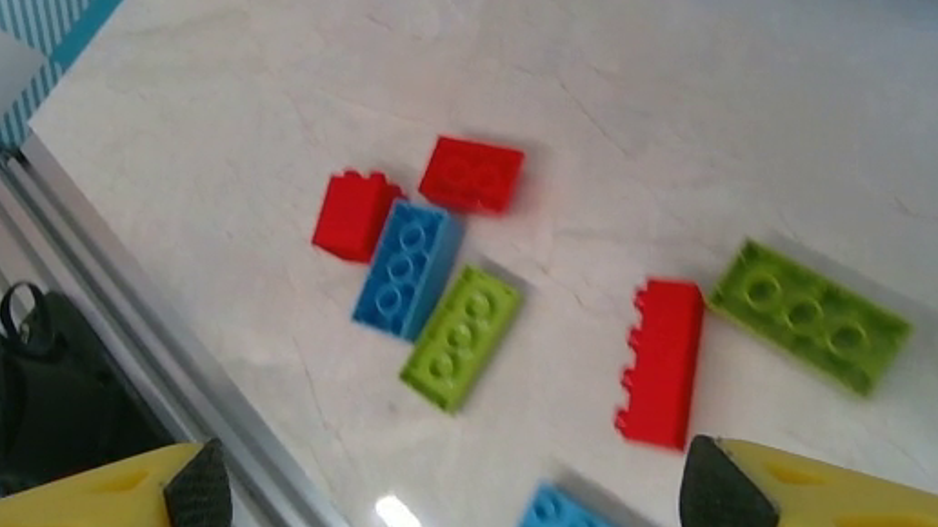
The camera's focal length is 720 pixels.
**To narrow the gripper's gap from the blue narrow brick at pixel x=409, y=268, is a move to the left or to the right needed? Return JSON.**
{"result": "left"}

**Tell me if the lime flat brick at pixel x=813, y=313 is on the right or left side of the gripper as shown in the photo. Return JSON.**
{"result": "right"}

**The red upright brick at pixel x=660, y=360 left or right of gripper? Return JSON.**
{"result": "right"}

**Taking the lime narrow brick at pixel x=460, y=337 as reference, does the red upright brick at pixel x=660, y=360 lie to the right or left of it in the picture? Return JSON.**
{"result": "right"}

